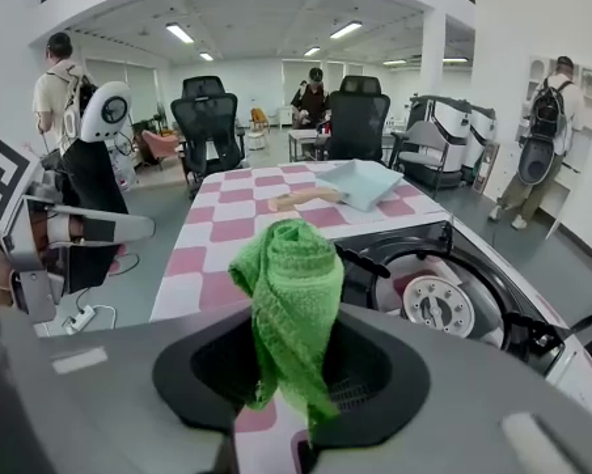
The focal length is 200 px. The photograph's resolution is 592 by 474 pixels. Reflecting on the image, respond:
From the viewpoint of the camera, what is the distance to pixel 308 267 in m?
0.079

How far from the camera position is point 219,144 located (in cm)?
147.4

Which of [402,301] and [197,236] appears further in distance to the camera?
[197,236]

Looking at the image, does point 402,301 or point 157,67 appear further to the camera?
point 157,67

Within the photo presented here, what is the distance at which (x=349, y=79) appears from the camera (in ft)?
4.216

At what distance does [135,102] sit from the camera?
3368 mm

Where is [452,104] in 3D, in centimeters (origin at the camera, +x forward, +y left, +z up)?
(146.6, -169.6, 135.7)

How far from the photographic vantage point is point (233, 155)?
1.594 m

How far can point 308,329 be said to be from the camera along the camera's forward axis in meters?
0.079

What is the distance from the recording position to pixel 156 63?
11.233 feet

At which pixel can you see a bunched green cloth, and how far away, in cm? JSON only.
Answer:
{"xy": [292, 295], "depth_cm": 7.7}

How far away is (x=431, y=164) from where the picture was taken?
1617 millimetres

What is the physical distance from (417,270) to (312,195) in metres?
0.215

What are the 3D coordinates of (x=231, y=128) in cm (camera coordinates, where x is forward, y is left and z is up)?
(141.9, 54.1, 87.5)

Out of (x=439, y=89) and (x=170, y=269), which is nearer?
(x=170, y=269)

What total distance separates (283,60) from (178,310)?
652.2 centimetres

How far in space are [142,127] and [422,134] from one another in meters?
5.255

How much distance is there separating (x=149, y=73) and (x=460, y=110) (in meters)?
6.983
